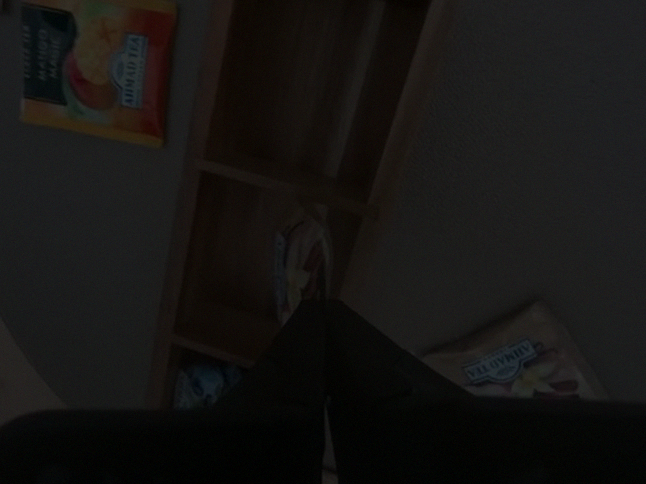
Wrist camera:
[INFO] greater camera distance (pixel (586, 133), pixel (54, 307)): Pixel (54, 307).
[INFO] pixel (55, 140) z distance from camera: 21.4 cm.
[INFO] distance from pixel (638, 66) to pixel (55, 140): 26.2 cm.
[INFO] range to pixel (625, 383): 21.5 cm.
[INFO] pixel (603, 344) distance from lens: 21.1 cm.
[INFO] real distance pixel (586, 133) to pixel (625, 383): 11.8 cm.
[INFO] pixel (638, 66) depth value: 18.0 cm.
